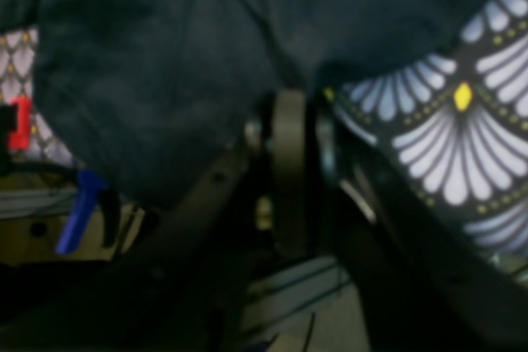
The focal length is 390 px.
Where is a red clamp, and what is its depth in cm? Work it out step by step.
Pixel: (19, 138)
Opposite edges: (18, 150), (23, 96)
Apparent span = √((23 - 18)² + (150 - 96)²) = 54 px
True span ≈ 3.4 cm
Depth = focal length × true span / apparent span = 390 × 3.4 / 54 = 24.6 cm
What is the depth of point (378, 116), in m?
0.11
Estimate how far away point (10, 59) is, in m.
0.26
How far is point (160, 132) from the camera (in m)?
0.15
